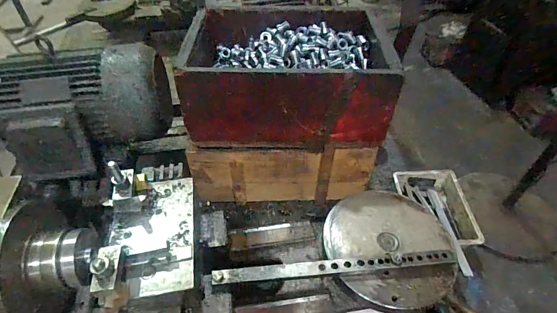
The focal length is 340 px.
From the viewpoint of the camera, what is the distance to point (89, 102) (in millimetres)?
597

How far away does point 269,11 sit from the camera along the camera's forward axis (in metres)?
0.680

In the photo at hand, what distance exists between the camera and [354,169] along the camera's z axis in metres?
0.657

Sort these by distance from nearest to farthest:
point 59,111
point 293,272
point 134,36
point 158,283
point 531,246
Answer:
point 158,283 → point 293,272 → point 59,111 → point 134,36 → point 531,246

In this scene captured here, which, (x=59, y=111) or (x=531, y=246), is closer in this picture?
(x=59, y=111)

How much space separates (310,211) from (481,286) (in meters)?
0.331

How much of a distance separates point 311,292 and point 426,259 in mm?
169

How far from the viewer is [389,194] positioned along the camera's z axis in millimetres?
572

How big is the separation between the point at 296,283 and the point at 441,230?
236 mm

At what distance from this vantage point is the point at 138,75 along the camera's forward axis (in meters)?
0.617

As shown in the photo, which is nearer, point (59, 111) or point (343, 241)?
point (343, 241)

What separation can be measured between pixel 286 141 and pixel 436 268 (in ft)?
0.992

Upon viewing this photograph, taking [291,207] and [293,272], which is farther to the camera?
[291,207]

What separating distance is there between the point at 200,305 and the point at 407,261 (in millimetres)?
288

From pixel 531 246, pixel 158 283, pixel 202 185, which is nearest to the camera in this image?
pixel 158 283

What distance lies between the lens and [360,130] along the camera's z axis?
23.25 inches

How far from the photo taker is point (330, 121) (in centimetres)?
57.3

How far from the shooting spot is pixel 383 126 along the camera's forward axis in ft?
1.965

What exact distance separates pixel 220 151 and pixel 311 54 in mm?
243

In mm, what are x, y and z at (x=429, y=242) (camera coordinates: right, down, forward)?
(226, 129, 518)

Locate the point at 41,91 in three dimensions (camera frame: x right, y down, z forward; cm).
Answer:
(-42.0, -11.4, 59.1)

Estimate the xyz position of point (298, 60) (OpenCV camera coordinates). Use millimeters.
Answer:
(36, -174, 621)

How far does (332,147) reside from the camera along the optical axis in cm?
61.1
